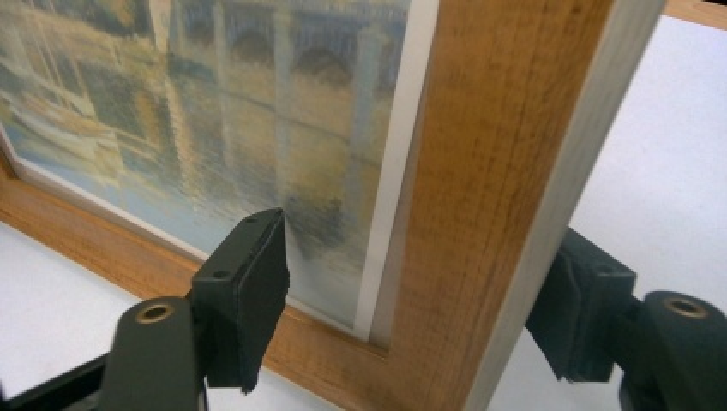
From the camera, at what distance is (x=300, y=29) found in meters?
0.069

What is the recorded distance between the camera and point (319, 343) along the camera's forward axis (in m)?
0.096

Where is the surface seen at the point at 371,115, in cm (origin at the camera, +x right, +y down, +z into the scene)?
(0.2, -1.7, 6.9)

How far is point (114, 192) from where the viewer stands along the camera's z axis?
13.5 cm

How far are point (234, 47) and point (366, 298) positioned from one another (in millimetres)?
62

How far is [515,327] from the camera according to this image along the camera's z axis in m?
0.070

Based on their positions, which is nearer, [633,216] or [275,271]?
[275,271]

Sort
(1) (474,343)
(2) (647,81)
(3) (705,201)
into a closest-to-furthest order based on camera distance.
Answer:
1. (1) (474,343)
2. (3) (705,201)
3. (2) (647,81)

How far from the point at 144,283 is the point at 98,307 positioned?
0.114ft

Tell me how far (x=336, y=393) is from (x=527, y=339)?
0.076 m

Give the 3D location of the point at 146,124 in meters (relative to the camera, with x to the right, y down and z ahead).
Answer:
(-0.059, -0.022, 0.101)

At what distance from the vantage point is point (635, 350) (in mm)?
60

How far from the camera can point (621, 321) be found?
64mm

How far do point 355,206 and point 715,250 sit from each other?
166 mm

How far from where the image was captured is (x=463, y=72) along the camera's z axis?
0.053m

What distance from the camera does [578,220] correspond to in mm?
168

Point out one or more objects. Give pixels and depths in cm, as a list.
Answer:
- painting (213, 112): 8.8 cm

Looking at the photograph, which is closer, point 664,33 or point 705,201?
point 705,201
